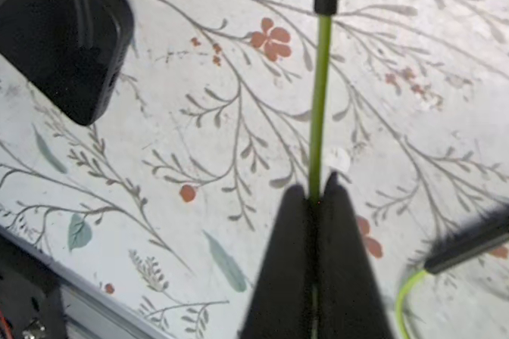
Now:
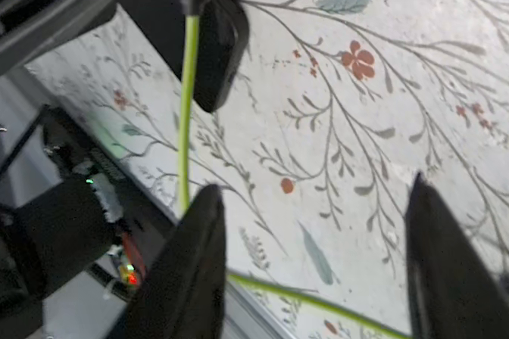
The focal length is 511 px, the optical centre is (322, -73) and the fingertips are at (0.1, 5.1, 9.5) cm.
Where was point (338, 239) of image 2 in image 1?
[251, 240]
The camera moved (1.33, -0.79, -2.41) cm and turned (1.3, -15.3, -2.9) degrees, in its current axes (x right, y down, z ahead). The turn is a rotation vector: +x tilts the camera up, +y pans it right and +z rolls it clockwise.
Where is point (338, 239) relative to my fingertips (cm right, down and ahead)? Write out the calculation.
In image 1: (251, 240)
Lens distortion: small
Without the rotation = (251, 240) rotated by (-1.3, 15.3, 2.9) degrees = (372, 254)
Disparity in x = 372 - 338 = 34 px
Pixels from centre = 372 - 322 = 50 px
Depth = (focal length · move right - pixels from centre · move ahead) / disparity = (511 · 1.33 - 50 · (-2.41)) / 34 = (679.63 - (-120.5)) / 34 = 800.13 / 34 = 23.5 cm
Right of the camera ≈ 0.7 cm
Down from the camera ≈ 13.4 cm
From the fingertips = (right, down, depth) - fingertips = (0.7, 13.4, 23.5) - (0.1, 5.1, 9.5) = (0.6, 8.3, 14.0) cm
Between the fingers? no
